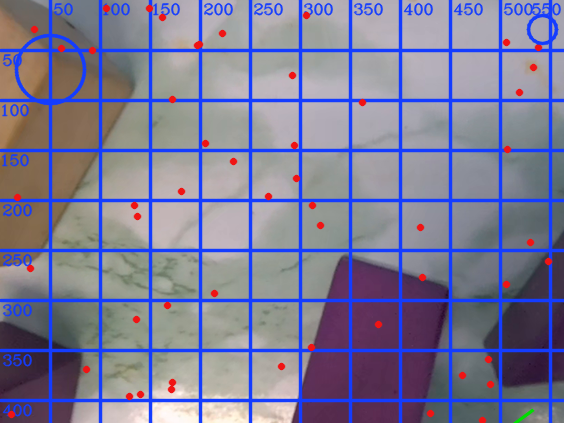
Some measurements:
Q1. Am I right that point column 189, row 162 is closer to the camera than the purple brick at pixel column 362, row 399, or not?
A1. no

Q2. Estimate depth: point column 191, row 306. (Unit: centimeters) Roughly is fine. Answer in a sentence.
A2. In camera coordinates, point column 191, row 306 has a depth of 13 cm.

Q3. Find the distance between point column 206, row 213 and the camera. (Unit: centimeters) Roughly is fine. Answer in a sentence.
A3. Point column 206, row 213 appears at a camera distance of 13 cm.

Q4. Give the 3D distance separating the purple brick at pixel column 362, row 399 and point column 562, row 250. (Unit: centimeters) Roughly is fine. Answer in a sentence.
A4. Point column 562, row 250 lies at a distance from the purple brick at pixel column 362, row 399 of about 6 cm.

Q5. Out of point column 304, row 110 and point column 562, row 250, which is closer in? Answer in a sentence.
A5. Of point column 562, row 250 and point column 304, row 110, the one nearer the lens is point column 562, row 250.

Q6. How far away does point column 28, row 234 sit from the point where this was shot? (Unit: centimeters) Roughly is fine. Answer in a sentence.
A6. Measured from the camera, point column 28, row 234 is 13 cm away.

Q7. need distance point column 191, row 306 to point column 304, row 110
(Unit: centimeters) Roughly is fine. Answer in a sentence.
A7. Point column 304, row 110 lies at a distance from point column 191, row 306 of about 6 cm.

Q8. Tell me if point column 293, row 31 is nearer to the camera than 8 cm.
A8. no

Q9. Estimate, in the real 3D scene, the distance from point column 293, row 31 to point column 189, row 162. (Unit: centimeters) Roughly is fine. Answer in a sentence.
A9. The distance separating point column 293, row 31 and point column 189, row 162 is roughly 4 cm.

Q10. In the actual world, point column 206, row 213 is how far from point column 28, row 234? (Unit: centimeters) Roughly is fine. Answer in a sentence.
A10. In the real scene, point column 206, row 213 and point column 28, row 234 are separated by 5 cm, point to point.

